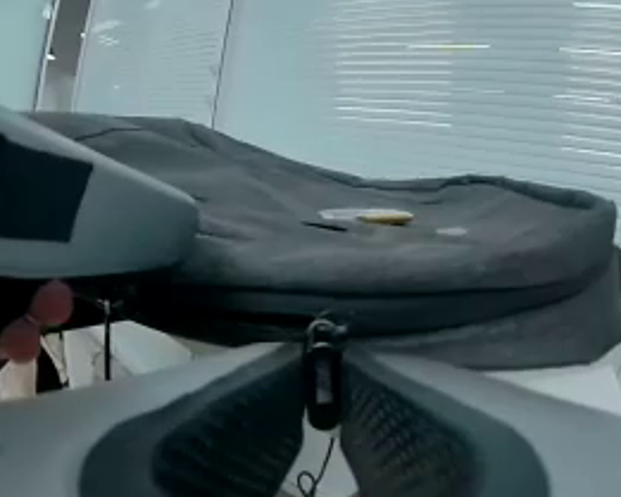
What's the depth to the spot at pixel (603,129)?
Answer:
20.0 inches
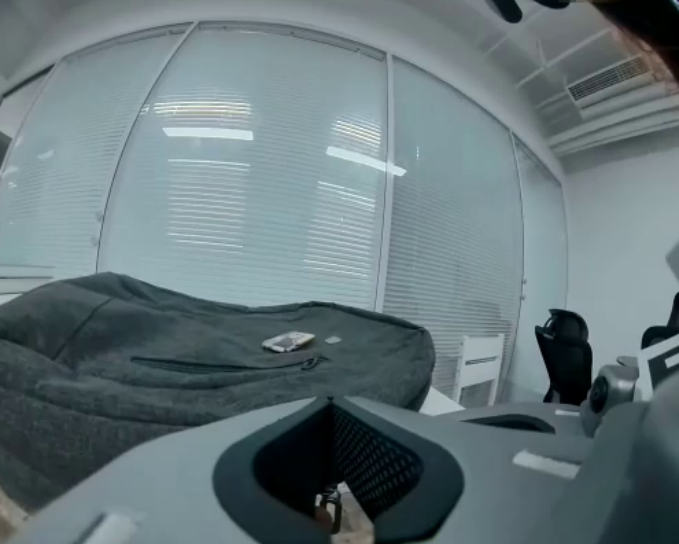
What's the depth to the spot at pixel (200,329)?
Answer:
7.5 inches
